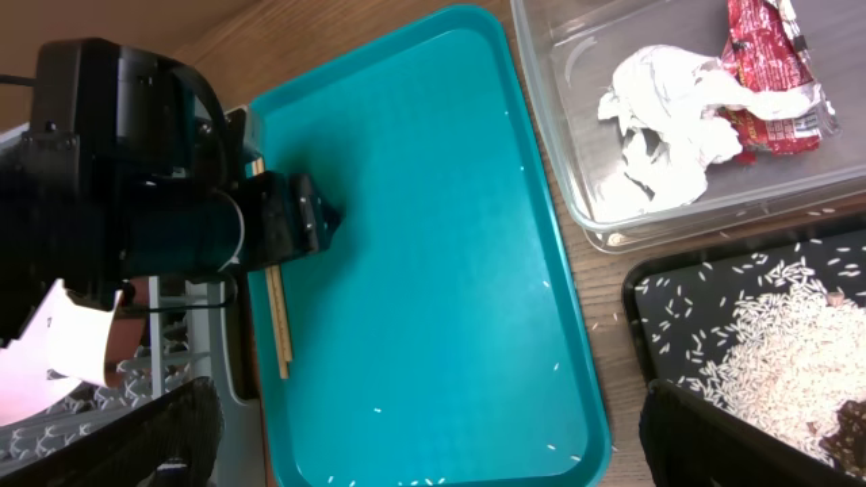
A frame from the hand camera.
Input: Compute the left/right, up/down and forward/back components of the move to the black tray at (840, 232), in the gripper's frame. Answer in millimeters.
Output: Right: 262 mm; down: 39 mm; forward: 186 mm
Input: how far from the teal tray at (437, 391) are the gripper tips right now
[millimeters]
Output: 290 mm
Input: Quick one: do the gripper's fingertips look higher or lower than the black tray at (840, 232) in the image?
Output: Lower
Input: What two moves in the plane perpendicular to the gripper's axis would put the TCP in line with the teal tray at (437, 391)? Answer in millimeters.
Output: Right: 6 mm; down: 197 mm
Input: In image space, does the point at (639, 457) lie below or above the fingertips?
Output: Below
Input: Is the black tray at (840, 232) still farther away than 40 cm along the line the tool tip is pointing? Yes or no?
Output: No
